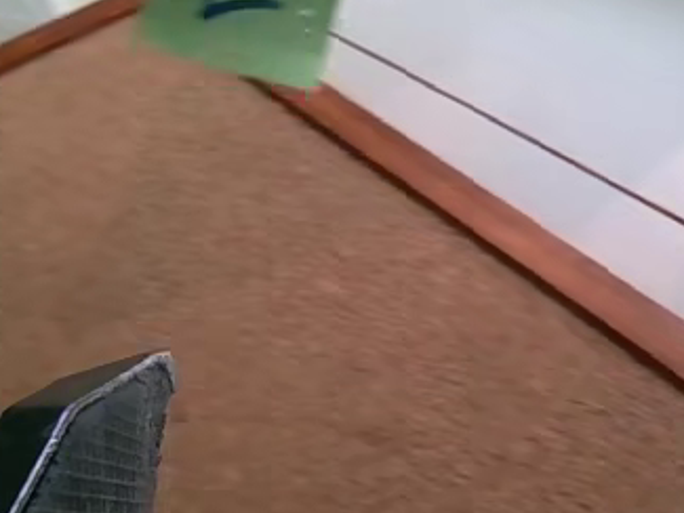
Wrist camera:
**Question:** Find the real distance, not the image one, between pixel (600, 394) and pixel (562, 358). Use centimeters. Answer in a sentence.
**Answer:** Pixel (600, 394) and pixel (562, 358) are 1.6 cm apart.

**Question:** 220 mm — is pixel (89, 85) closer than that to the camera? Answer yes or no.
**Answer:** No

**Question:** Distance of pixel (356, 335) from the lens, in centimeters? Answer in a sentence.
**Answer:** Pixel (356, 335) is at a depth of 25.1 cm.

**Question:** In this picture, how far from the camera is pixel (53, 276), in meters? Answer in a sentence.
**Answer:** Relative to the camera, pixel (53, 276) sits at a depth of 0.284 m.

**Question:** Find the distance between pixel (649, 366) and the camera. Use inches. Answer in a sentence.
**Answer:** The camera sees pixel (649, 366) at a depth of 9.1 in.

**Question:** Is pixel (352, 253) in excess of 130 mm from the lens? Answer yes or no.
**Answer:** Yes

